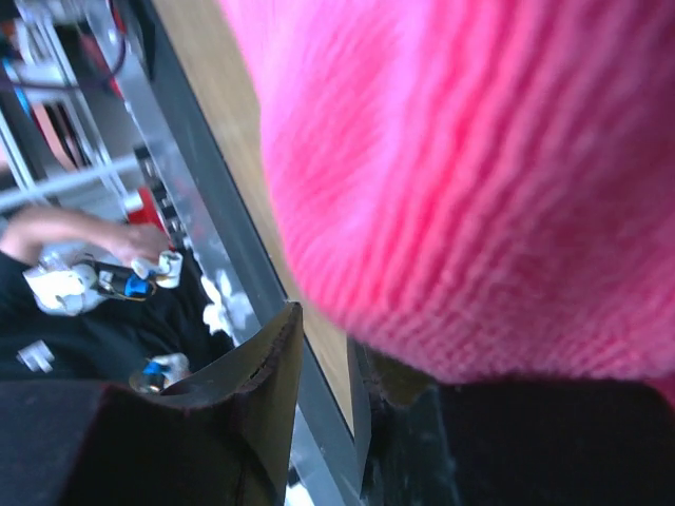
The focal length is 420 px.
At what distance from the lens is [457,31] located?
40 millimetres

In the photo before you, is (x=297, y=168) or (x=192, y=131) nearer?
(x=297, y=168)

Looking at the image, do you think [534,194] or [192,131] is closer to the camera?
[534,194]

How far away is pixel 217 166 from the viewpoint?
0.813ft

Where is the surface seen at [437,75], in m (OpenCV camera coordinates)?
(0.010, -0.018, 0.042)

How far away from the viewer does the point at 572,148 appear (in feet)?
0.129

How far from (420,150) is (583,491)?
0.034 m

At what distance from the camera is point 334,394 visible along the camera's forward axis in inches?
9.02

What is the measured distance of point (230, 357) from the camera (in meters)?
0.094

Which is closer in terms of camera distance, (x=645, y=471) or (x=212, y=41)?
(x=645, y=471)

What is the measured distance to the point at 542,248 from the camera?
4.5 centimetres

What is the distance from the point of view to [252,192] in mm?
196

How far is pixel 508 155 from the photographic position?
41 mm

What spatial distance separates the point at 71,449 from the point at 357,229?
38 mm

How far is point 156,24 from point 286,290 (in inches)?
7.26

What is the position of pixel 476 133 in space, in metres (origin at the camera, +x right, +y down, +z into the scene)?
(0.014, -0.012, 0.042)
